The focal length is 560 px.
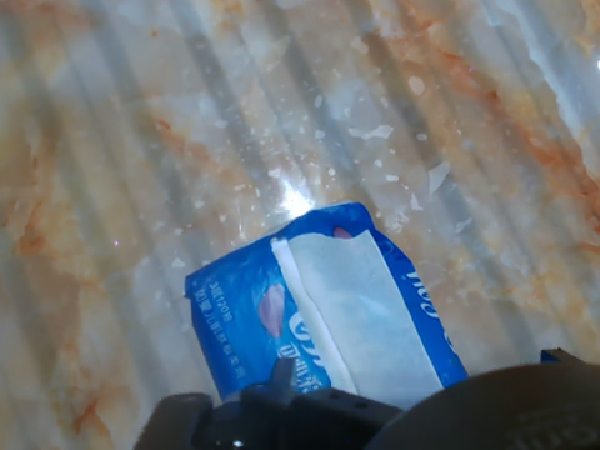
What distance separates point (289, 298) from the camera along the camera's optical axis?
0.24 m

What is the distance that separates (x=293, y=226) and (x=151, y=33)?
151 millimetres

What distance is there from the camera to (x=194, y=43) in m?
0.32

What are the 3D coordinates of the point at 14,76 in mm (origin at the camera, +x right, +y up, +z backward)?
(-155, 81, -314)

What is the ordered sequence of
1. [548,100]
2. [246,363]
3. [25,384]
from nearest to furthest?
[246,363] → [25,384] → [548,100]

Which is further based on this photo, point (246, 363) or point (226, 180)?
point (226, 180)

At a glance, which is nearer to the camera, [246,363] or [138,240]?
[246,363]

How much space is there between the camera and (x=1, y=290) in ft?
0.98

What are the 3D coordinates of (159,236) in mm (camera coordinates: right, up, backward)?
(-74, -6, -301)

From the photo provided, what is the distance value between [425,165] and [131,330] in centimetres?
17.9

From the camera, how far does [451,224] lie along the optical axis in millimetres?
302

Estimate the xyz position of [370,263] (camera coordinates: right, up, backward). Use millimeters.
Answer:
(31, -17, -249)

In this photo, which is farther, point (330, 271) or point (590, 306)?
point (590, 306)

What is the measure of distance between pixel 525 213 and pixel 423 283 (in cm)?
6.8

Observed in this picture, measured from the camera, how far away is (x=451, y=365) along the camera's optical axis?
0.25m

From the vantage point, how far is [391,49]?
317mm

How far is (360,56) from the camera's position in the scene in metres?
0.32

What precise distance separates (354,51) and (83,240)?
18.0 centimetres

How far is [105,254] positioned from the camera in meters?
0.30

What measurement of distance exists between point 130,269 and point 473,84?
0.21 metres

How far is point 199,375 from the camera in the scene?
291 mm

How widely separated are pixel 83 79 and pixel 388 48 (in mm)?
169

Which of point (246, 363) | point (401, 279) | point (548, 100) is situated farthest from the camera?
point (548, 100)
